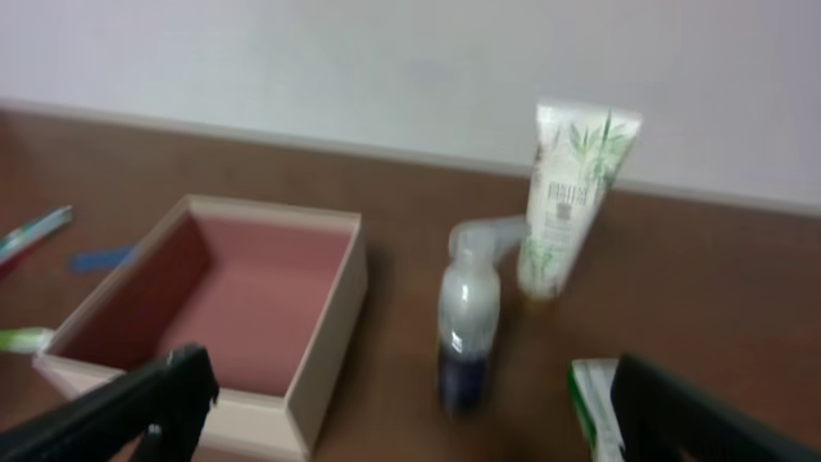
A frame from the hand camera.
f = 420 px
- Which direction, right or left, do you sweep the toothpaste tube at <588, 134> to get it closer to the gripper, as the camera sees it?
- left
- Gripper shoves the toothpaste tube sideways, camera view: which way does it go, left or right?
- right
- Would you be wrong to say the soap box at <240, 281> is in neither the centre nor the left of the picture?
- yes
